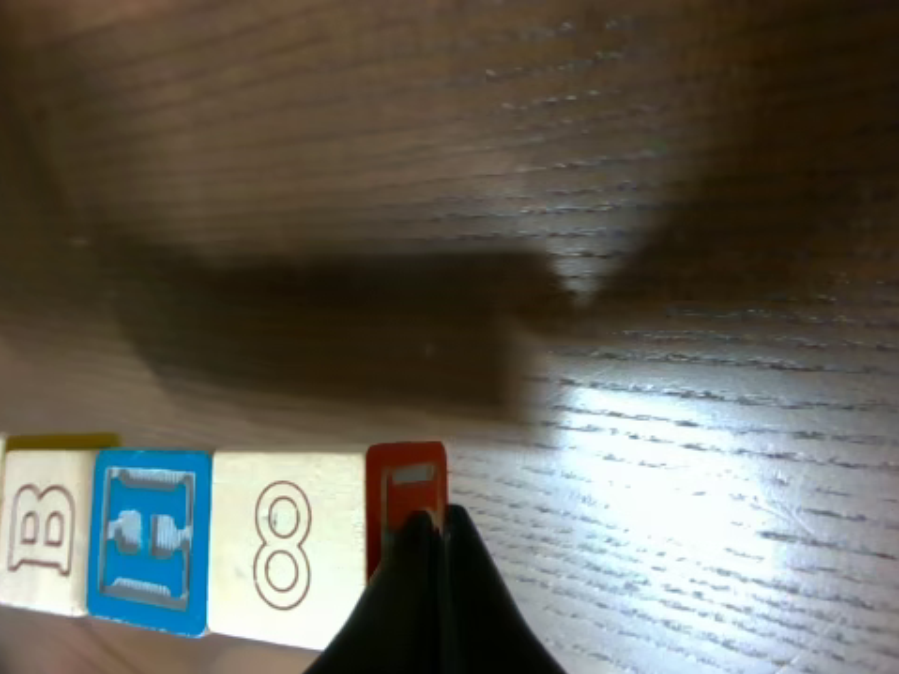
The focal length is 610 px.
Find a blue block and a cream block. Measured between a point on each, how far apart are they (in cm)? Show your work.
Blue block: at (149, 534), depth: about 10.7 cm
Cream block: at (286, 526), depth: about 9.4 cm
Gap across the image: about 2.8 cm
Depth gap = 10.7 - 9.4 = 1.3 cm
Total distance = sqrt(gap across the image^2 + depth gap^2) = sqrt(2.8^2 + 1.3^2) = 3.1 cm
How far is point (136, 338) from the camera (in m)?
0.181
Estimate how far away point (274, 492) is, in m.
0.096
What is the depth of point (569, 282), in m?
0.110
